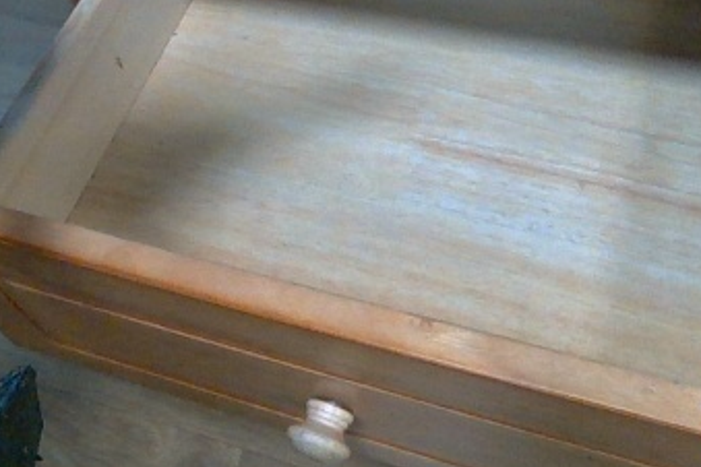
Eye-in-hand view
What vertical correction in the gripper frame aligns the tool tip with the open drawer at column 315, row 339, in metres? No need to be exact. 0.10 down
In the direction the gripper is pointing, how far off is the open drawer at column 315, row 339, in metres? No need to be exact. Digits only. 0.13
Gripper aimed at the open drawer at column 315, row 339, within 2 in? No
